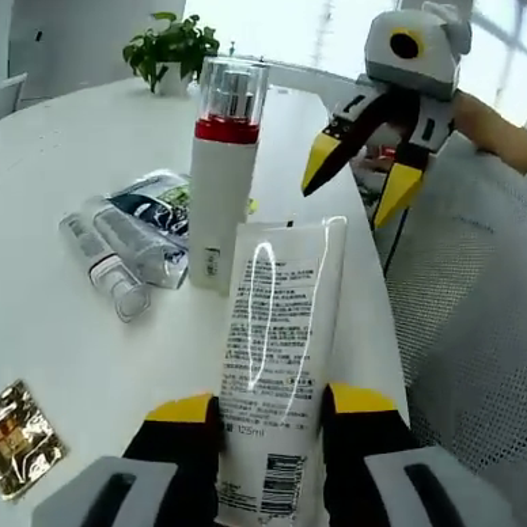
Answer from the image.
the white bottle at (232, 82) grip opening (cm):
3.8
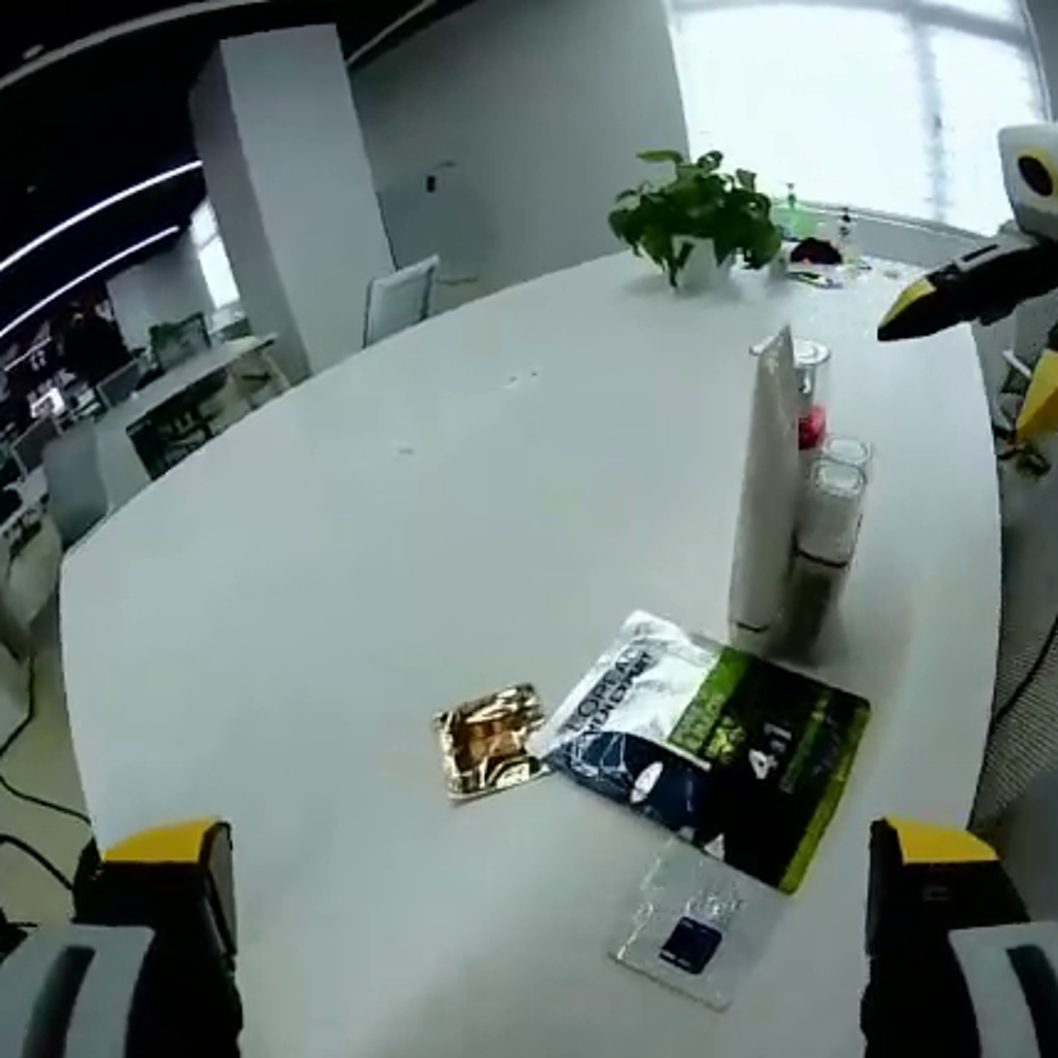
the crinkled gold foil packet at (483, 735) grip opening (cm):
5.2
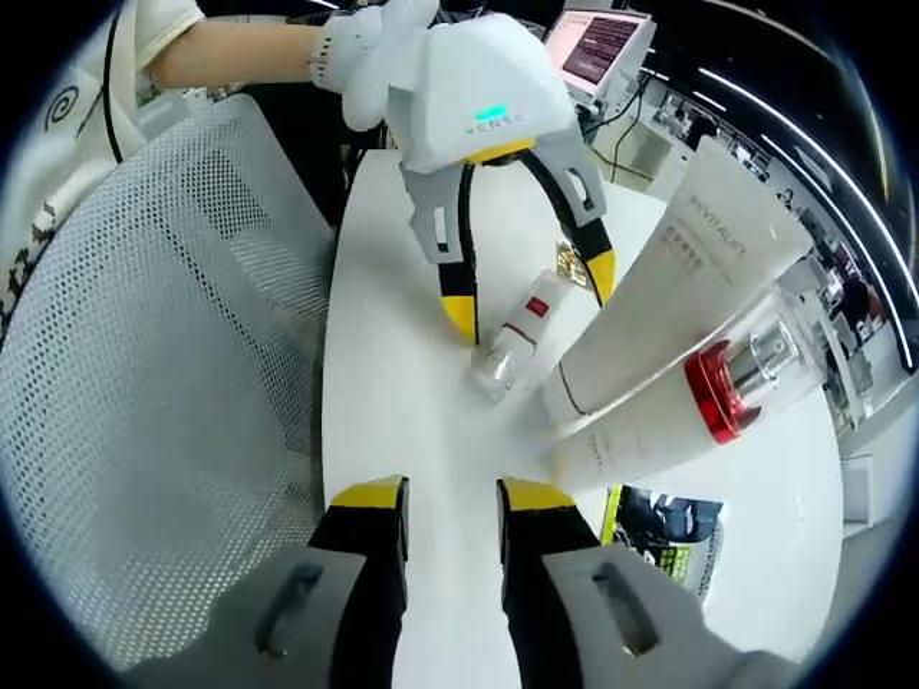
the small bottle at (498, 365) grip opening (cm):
2.6
